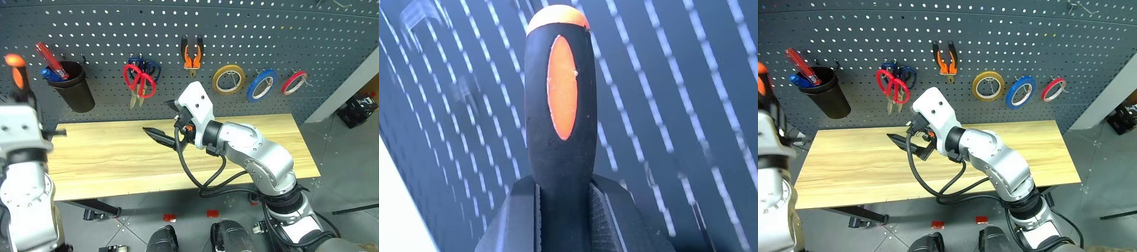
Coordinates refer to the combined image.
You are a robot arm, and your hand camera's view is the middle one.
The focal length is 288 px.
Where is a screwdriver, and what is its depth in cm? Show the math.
Location: (561, 120)
Endpoints: (531, 167), (593, 167)
Span in pixels = 593 - 531 = 62 px
Real span ≈ 1.8 cm
Depth = focal length · real span / span in pixels = 288 · 1.8 / 62 = 8.4 cm
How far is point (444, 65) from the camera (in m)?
0.219
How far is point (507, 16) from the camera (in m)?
0.190
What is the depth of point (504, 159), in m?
0.221
